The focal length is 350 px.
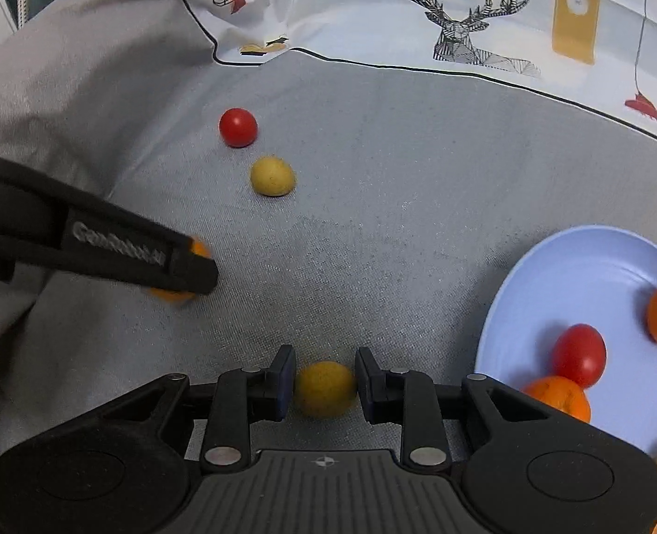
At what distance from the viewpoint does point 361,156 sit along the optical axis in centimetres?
24.7

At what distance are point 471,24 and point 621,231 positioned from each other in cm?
33.6

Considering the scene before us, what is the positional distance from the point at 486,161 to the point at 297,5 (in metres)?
0.369

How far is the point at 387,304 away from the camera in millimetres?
187

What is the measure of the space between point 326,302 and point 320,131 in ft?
0.489

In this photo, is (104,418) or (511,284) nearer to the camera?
(104,418)

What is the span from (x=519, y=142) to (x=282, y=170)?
191 mm

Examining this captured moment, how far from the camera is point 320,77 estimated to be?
1.001 ft

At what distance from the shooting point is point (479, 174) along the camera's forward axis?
229 millimetres

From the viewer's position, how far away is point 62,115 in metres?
0.192

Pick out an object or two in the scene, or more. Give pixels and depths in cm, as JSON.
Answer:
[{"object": "small yellow fruit", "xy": [324, 389], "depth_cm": 12.4}]

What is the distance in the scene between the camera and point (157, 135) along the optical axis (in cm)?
30.9

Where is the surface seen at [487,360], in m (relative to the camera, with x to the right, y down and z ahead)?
(0.074, 0.043, 0.146)

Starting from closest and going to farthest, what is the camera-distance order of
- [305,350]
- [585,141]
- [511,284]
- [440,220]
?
[511,284], [305,350], [440,220], [585,141]

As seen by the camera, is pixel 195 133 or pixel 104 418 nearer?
pixel 104 418

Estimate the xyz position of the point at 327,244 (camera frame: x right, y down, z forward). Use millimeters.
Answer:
(0, -14, 211)

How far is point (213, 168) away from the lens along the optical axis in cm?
25.8

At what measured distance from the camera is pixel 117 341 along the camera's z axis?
0.189m
